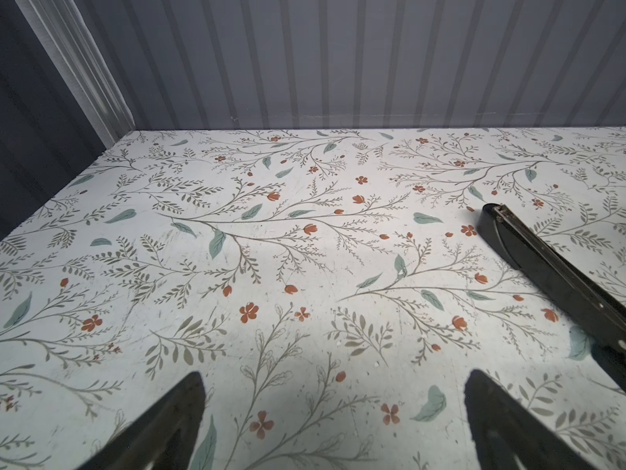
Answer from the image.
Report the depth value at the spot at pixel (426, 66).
16.6 in.
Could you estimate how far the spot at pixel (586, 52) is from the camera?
15.1 in.
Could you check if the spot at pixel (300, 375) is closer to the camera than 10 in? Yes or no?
Yes.
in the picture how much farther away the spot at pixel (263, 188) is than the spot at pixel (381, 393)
6.7 in.
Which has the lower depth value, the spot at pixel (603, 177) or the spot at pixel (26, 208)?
The spot at pixel (603, 177).
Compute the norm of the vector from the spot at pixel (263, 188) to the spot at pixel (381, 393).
10.1 in.
